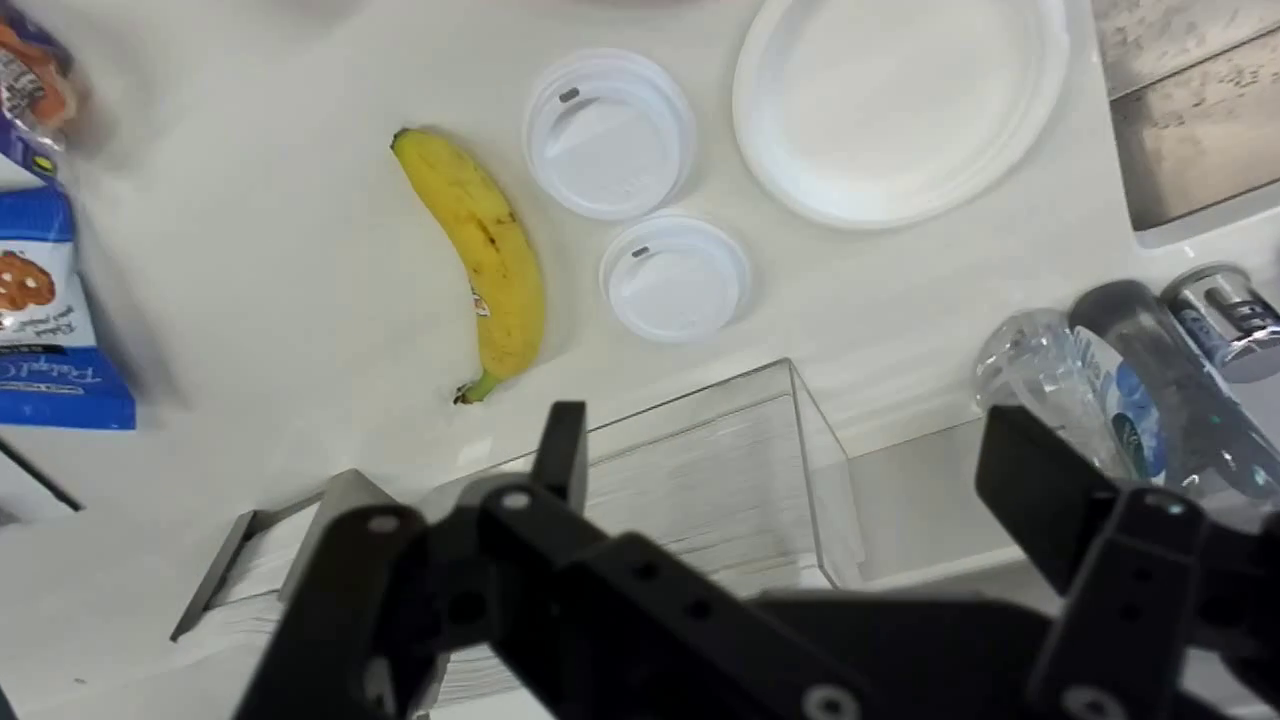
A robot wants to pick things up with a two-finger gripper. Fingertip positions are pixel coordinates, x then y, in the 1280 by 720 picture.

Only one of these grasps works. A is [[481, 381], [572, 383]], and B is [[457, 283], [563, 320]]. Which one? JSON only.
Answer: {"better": "B", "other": "finger_hits_object"}

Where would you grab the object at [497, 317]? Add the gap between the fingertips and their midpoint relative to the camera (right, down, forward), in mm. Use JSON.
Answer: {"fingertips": [[460, 285], [561, 286]], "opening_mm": 60, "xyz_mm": [-79, -45, 431]}

